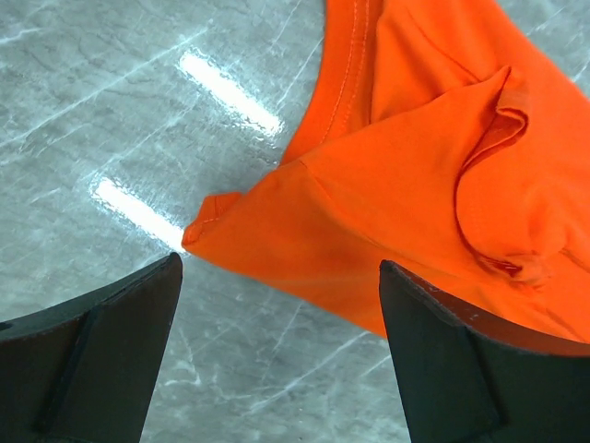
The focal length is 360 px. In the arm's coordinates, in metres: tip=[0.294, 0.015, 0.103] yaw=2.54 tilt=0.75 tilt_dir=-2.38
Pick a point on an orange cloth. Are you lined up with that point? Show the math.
Orange cloth: pixel (437, 159)
Spot straight below the gripper: (264, 237)
Offset right in the image ≈ 0.113 m
Offset up in the image ≈ 0.047 m
Image right, in the arm's axes = (cos(yaw), sin(yaw)) = (cos(2.54), sin(2.54)) = (-0.824, 0.566)
Image up, in the arm's axes = (-sin(yaw), cos(yaw)) = (-0.566, -0.824)
Move = offset right · image right + offset up · image up = 0.113 · (-0.824, 0.566) + 0.047 · (-0.566, -0.824) = (-0.120, 0.025) m
Target = tip + move = (0.294, 0.015) + (-0.120, 0.025) = (0.174, 0.040) m
Length of the move = √((-0.120)² + 0.025²) = 0.123 m
Lined up (within 0.02 m)? 0.123 ≥ 0.02, so no
